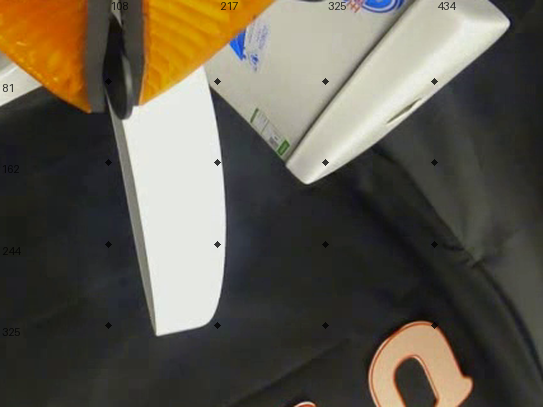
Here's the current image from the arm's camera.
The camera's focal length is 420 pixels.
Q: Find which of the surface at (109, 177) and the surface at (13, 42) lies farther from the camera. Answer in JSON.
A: {"answer": "surface at (109, 177)"}
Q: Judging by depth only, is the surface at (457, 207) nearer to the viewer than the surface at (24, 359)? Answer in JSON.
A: {"answer": false}
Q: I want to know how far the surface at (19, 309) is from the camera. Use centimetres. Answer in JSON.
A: {"answer_cm": 78.9}
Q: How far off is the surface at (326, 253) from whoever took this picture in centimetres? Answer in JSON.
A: {"answer_cm": 101.7}
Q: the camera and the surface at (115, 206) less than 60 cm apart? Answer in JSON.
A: {"answer": false}
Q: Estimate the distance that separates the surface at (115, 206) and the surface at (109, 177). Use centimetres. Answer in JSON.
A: {"answer_cm": 9.0}
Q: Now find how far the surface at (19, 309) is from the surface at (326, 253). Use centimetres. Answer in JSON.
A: {"answer_cm": 75.0}
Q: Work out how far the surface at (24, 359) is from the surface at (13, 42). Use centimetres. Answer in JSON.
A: {"answer_cm": 93.4}
